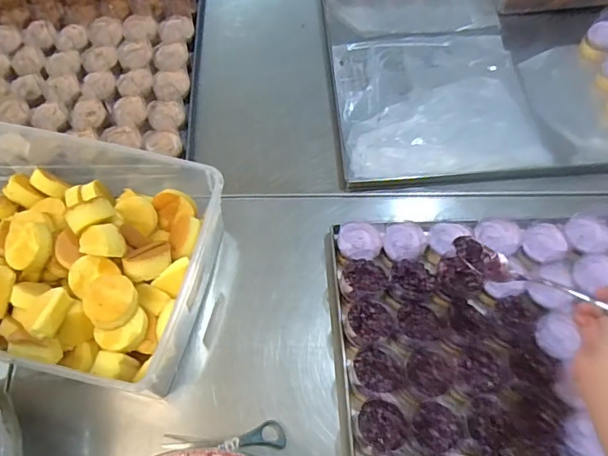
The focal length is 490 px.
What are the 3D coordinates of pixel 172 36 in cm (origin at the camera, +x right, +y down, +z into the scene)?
(-21.9, -31.1, 82.9)

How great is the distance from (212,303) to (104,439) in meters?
0.274

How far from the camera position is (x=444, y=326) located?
0.598 m

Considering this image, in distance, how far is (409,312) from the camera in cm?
60.8

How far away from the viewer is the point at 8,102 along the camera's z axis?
74.8cm

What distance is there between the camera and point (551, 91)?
0.821 m

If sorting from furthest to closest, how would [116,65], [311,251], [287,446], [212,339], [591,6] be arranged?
[591,6] > [116,65] > [311,251] > [212,339] > [287,446]

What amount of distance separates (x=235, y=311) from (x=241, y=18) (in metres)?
0.556

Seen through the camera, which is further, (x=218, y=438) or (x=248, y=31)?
(x=248, y=31)

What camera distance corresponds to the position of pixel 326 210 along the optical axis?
2.416 feet

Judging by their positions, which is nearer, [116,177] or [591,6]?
[116,177]

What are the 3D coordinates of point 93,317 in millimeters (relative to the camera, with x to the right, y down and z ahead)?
(-243, 104, 542)

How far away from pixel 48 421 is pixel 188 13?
0.679m

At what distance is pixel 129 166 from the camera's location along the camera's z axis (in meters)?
0.682

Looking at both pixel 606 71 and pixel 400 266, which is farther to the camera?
pixel 606 71

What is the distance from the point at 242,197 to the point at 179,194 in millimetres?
93

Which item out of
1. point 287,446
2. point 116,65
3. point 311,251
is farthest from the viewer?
point 116,65

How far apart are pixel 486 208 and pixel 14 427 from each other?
65.8 centimetres

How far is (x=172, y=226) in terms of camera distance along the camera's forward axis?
0.657 metres

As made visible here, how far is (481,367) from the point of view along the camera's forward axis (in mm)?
577

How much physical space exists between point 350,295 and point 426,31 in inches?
19.89

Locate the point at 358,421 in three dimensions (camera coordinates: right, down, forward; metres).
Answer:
(0.060, 0.222, 0.547)

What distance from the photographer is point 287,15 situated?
91.8 cm
